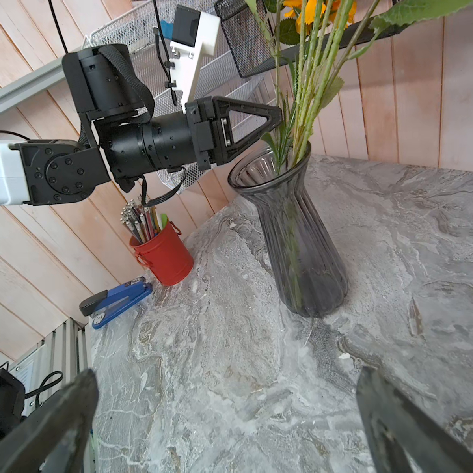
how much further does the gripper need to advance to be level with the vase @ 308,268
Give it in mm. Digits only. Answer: 214
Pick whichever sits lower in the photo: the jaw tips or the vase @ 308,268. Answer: the jaw tips
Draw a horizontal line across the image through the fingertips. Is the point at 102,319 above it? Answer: yes
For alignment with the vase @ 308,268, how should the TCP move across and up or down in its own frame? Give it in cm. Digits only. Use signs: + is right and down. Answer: 9.7, 9.6
